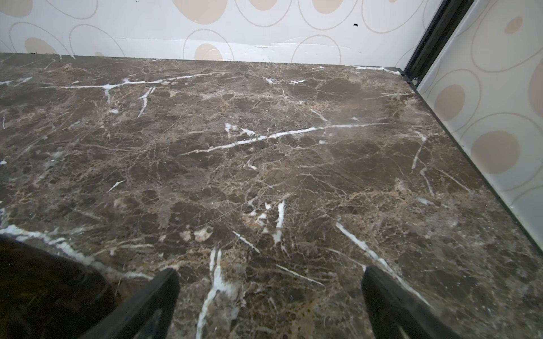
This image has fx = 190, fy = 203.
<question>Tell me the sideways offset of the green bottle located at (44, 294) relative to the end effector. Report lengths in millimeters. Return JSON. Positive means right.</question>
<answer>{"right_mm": -168}</answer>
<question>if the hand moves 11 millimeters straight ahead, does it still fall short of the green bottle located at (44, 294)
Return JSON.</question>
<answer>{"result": true}</answer>
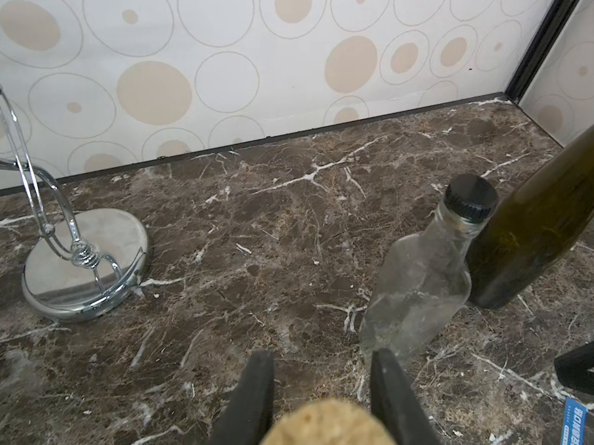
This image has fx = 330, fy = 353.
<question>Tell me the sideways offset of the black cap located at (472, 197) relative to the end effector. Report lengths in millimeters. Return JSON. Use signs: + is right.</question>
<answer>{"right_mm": 88}</answer>
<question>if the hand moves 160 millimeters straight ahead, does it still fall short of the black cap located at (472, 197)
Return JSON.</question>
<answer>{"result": false}</answer>
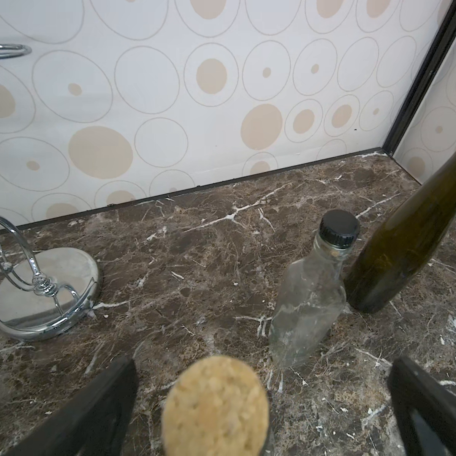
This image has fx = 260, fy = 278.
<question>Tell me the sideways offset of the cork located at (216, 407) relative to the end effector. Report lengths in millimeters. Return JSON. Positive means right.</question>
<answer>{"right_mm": -10}</answer>
